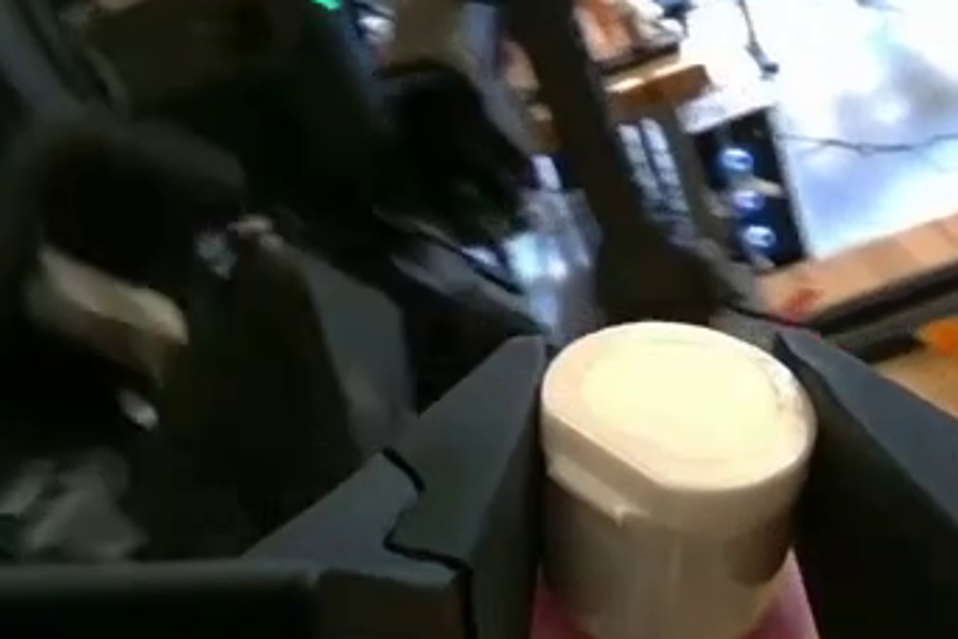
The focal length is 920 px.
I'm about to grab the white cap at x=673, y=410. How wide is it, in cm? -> 2.5 cm
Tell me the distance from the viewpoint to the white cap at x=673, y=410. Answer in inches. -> 3.5 in
